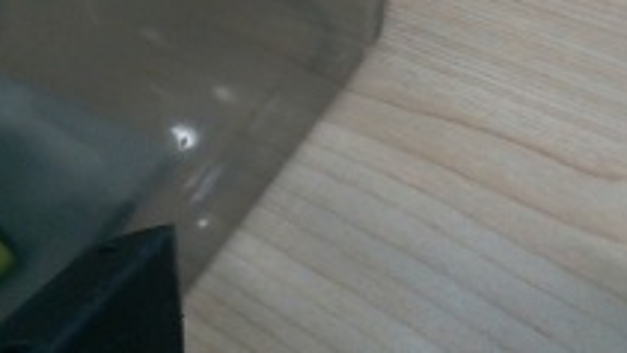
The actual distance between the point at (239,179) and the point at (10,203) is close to 52 mm.
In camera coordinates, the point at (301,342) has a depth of 125 mm.
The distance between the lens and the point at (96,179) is 155 mm.
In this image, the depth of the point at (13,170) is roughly 159 mm.
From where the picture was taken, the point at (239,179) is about 151 mm away.
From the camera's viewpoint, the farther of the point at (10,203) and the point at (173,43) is the point at (173,43).
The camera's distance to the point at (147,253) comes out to 84 mm.
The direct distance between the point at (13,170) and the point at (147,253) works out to 91 mm.
